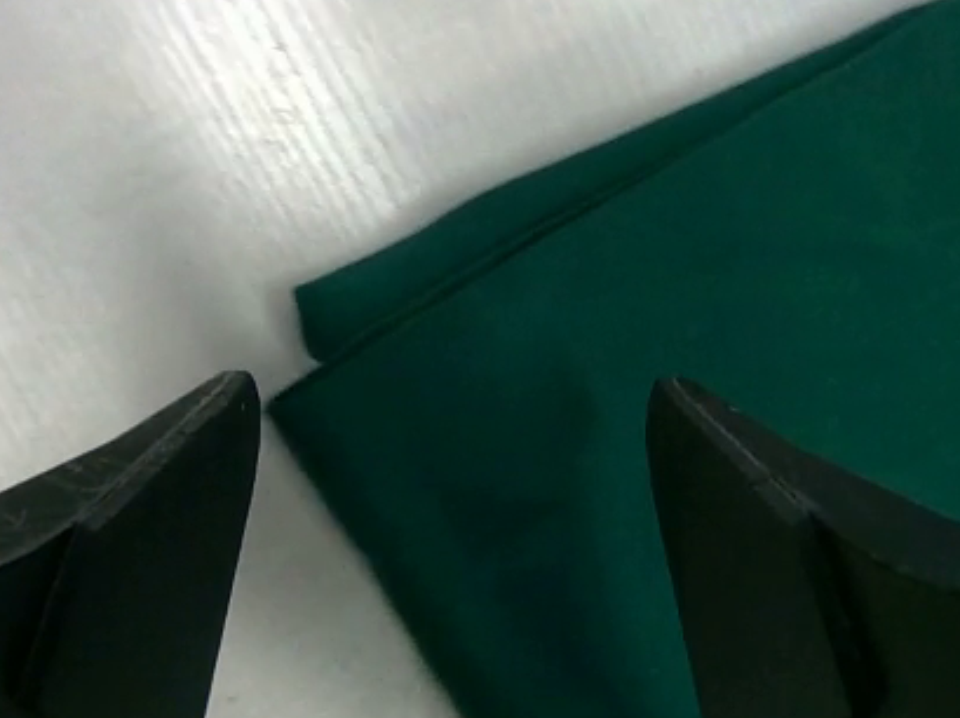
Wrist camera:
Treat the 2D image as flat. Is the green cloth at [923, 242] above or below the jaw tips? above
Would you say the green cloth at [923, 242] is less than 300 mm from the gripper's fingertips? yes
